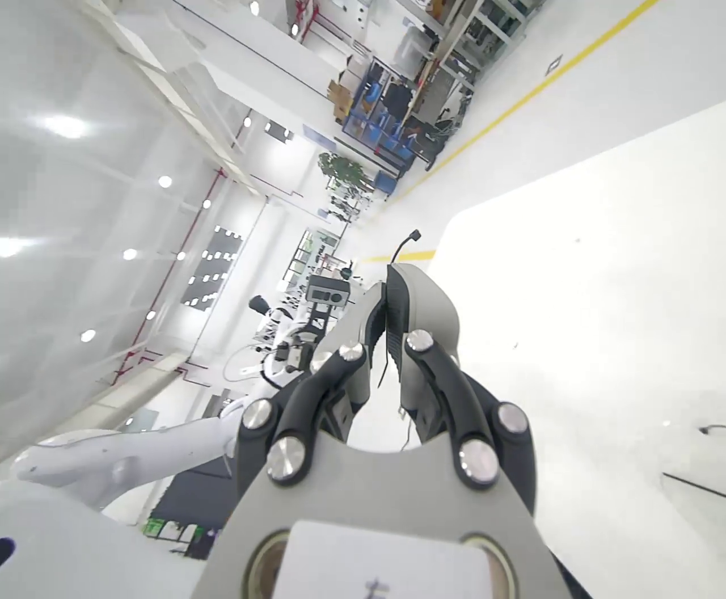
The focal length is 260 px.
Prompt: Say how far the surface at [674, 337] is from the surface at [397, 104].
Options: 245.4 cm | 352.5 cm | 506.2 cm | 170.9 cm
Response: 506.2 cm

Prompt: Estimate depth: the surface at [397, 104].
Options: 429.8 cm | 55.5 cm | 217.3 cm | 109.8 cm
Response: 429.8 cm

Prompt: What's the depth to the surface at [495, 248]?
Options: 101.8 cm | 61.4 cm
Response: 61.4 cm

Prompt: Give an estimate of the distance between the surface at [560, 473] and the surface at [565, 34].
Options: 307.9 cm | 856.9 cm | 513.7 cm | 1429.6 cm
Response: 307.9 cm

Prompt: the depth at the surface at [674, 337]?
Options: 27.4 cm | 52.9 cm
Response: 27.4 cm

